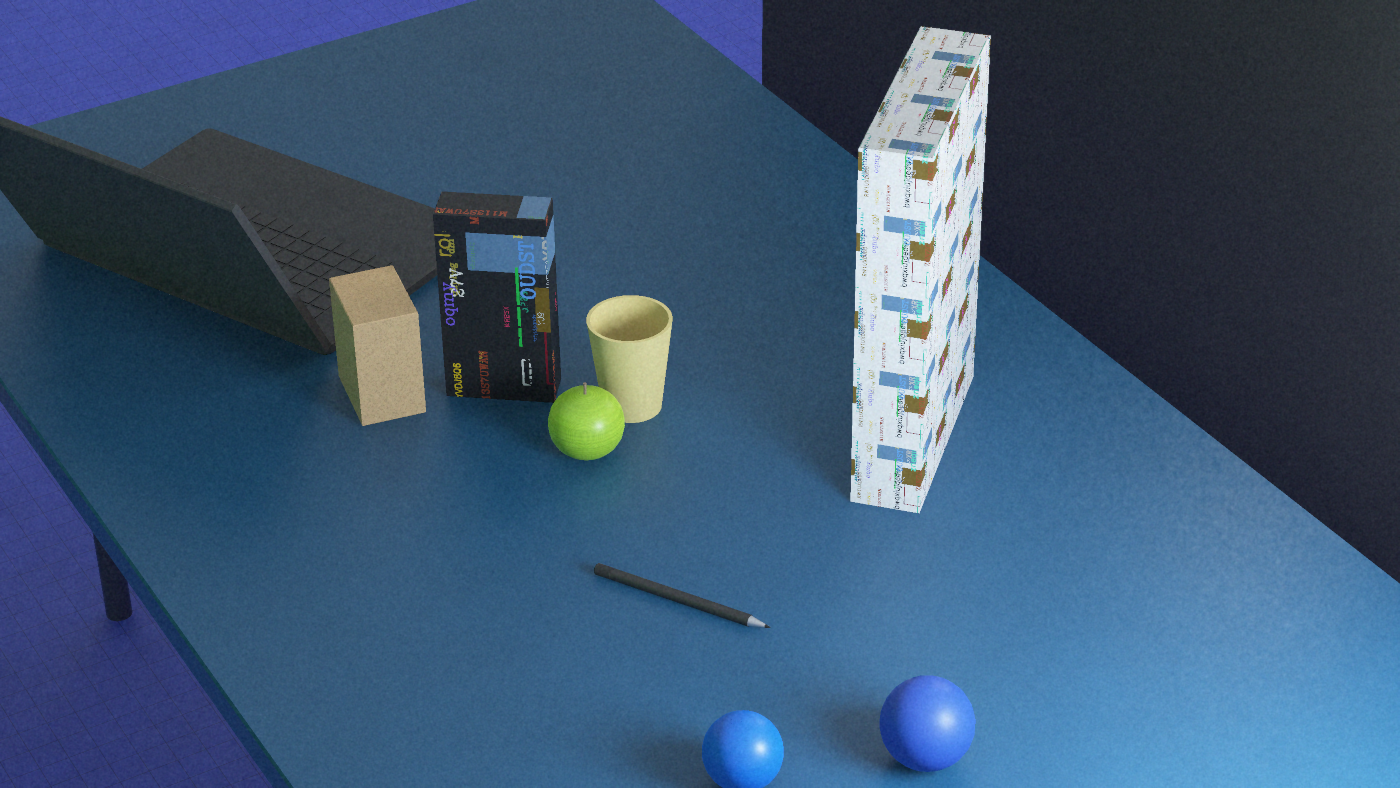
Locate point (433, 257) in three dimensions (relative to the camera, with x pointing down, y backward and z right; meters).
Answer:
(-0.120, -2.582, -0.235)

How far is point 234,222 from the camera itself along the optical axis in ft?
7.613

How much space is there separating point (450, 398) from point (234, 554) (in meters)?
0.256

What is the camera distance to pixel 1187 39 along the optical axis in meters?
2.568

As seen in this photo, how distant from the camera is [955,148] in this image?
218.6cm

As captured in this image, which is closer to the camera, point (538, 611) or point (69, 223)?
point (538, 611)

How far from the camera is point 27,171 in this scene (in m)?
2.483

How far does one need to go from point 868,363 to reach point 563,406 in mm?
260

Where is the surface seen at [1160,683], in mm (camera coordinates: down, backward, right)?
(210, -2122, 334)

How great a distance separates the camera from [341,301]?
236.7cm

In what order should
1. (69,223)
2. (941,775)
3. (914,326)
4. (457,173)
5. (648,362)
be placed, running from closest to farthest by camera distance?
(941,775)
(914,326)
(648,362)
(69,223)
(457,173)

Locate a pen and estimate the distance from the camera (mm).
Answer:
(677, 596), 2198 mm

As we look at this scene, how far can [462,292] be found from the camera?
2.366 meters

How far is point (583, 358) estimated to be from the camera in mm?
2472

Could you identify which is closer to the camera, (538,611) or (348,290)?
(538,611)

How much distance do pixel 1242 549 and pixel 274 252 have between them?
897 millimetres

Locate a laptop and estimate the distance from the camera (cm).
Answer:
(214, 231), 236.3 cm

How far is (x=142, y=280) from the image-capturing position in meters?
2.569

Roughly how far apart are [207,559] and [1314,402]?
979mm
